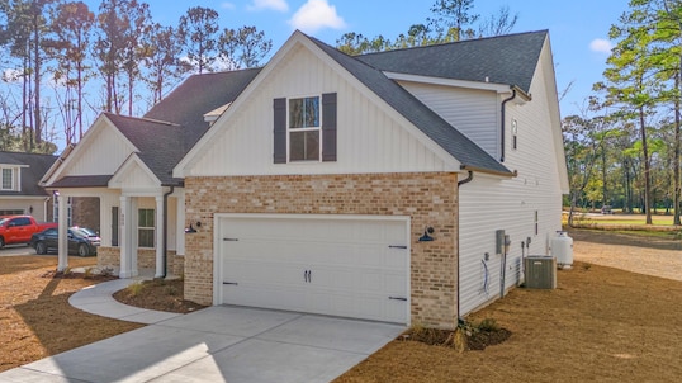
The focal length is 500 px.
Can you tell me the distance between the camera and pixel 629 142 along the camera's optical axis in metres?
64.8

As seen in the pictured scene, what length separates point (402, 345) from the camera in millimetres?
8175

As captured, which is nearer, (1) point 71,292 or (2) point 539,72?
(1) point 71,292

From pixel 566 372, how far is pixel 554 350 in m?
1.04

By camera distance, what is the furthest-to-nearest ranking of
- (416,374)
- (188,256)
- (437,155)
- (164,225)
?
(164,225)
(188,256)
(437,155)
(416,374)

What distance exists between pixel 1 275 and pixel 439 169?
47.7ft

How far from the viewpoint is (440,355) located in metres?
7.69

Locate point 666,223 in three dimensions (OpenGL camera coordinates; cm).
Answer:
(2973, -298, -4738)

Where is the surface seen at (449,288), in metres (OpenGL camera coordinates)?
(1.91, -1.72, -8.96)

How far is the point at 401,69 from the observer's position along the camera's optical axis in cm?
1585

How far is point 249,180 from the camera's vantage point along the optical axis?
10.8 m

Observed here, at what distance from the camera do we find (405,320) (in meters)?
9.38

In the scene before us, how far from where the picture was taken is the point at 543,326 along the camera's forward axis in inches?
380

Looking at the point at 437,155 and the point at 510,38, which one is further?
the point at 510,38

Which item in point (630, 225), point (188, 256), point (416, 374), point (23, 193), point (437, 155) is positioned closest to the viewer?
point (416, 374)

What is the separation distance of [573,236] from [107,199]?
28.6 metres

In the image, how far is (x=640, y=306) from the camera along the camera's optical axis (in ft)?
38.5

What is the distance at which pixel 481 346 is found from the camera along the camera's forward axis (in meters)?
8.20

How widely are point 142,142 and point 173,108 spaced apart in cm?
582

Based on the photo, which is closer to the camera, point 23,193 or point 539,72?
point 539,72

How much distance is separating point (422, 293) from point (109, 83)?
126ft

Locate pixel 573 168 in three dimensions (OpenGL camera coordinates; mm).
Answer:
(20263, 2037, -44820)

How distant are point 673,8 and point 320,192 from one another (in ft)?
113
